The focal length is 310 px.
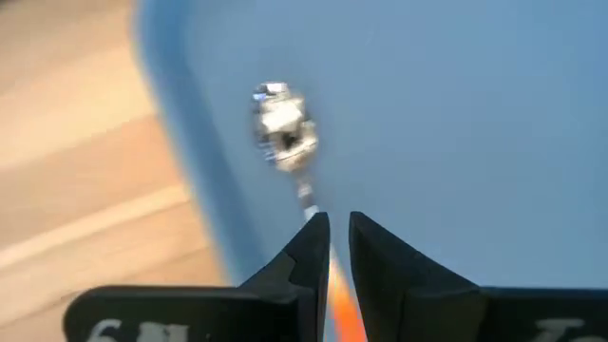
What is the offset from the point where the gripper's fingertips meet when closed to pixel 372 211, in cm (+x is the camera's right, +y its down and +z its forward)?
(3.2, 0.5, 8.9)

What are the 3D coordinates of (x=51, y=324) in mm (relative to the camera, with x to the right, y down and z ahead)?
(-170, 101, 203)

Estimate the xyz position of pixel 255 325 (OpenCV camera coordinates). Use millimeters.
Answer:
(-6, 18, 36)

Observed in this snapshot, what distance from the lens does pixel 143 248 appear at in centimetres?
20.0

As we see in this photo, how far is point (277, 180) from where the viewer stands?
0.198 meters

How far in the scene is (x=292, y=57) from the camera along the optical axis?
192 mm

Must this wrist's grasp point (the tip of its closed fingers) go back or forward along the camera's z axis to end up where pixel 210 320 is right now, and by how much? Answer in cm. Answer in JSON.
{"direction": "back", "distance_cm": 7.4}

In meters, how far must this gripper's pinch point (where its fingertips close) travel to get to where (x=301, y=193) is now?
0.090

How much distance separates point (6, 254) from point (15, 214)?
0.028 meters

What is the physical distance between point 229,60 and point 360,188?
11.6 centimetres

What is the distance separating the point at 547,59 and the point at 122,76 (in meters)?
0.270

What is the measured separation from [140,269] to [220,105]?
0.120 m

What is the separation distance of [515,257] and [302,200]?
0.144 metres

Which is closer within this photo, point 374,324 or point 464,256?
point 374,324

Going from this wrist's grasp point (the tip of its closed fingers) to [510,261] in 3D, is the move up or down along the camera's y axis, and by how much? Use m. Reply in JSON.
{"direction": "down", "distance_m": 0.038}

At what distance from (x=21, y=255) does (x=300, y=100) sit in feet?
0.688

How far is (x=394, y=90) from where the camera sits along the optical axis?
0.636 ft

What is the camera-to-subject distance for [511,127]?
0.195 m

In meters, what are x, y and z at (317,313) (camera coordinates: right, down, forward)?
(0.002, 0.029, 0.065)

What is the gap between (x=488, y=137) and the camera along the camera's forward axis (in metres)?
0.195

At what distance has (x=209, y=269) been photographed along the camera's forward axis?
20.1 centimetres

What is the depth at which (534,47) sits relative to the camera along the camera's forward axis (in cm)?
19.2

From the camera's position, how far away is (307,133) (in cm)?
19.2

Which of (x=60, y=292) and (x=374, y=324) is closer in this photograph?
(x=374, y=324)
